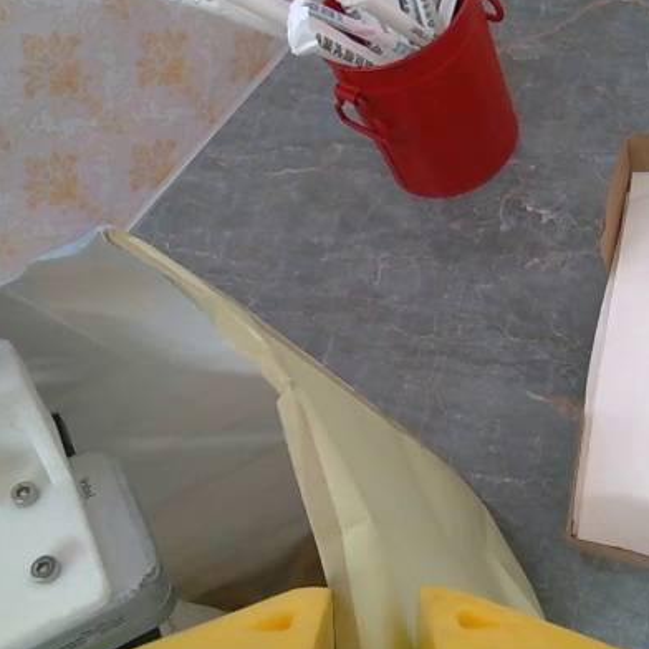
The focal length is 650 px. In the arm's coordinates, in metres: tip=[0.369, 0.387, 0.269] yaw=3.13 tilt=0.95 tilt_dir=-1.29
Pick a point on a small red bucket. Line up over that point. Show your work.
Small red bucket: pixel (436, 108)
Spot straight below the gripper: (376, 615)
Error right in the picture ≈ -0.029 m (measured parallel to the ground, though from here the point appears right of the landing spot)
Error up in the picture ≈ 0.281 m
Picture right, in the arm's axes = (cos(yaw), sin(yaw)) = (cos(3.13), sin(3.13)) = (-1.000, 0.012)
Picture up, in the arm's axes = (-sin(yaw), cos(yaw)) = (-0.012, -1.000)
Move = error right × picture right + error up × picture up = -0.029 × (-1.000, 0.012) + 0.281 × (-0.012, -1.000) = (0.026, -0.281) m
Goal = tip + move = (0.369, 0.387) + (0.026, -0.281) = (0.395, 0.106) m
Distance to move = √(0.026² + (-0.281)²) = 0.282 m
Lined up already (within 0.02 m)? 0.282 ≥ 0.02, so no
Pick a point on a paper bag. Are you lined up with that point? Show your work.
Paper bag: pixel (211, 484)
Spot straight below the gripper: (376, 615)
Error right in the picture ≈ -0.124 m
Error up in the picture ≈ 0.065 m
Picture right, in the arm's axes = (cos(yaw), sin(yaw)) = (cos(3.13), sin(3.13)) = (-1.000, 0.012)
Picture up, in the arm's axes = (-sin(yaw), cos(yaw)) = (-0.012, -1.000)
Move = error right × picture right + error up × picture up = -0.124 × (-1.000, 0.012) + 0.065 × (-0.012, -1.000) = (0.123, -0.066) m
Goal = tip + move = (0.369, 0.387) + (0.123, -0.066) = (0.492, 0.321) m
Distance to move = √(0.123² + (-0.066)²) = 0.140 m
Lined up (within 0.02 m)? 0.140 ≥ 0.02, so no
